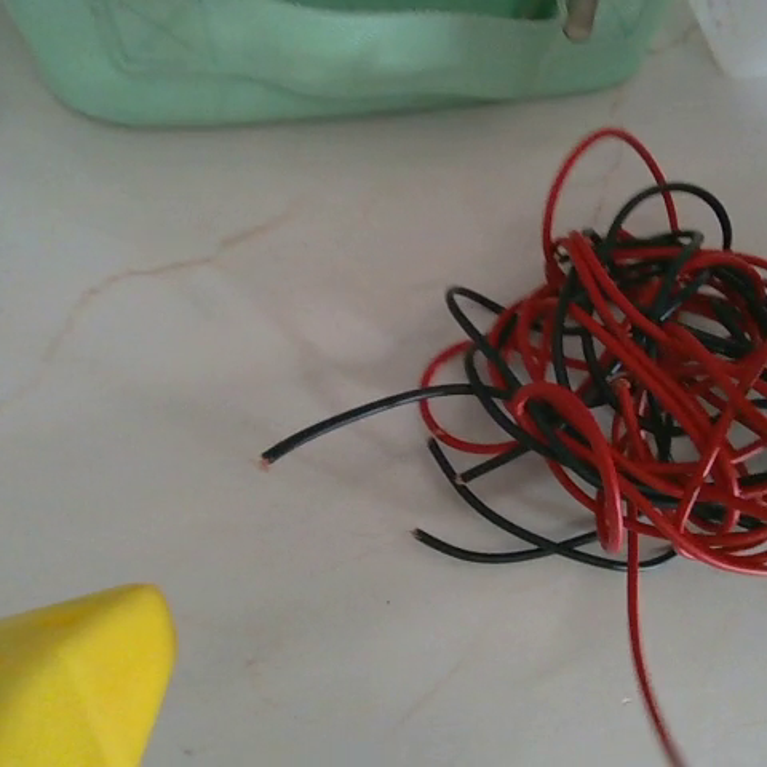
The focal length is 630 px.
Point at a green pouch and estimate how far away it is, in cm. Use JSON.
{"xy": [133, 63], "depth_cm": 19.8}
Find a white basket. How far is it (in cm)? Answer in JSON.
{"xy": [755, 35], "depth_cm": 26.6}
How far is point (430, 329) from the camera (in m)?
0.223
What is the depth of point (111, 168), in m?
0.221
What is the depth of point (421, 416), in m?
0.211
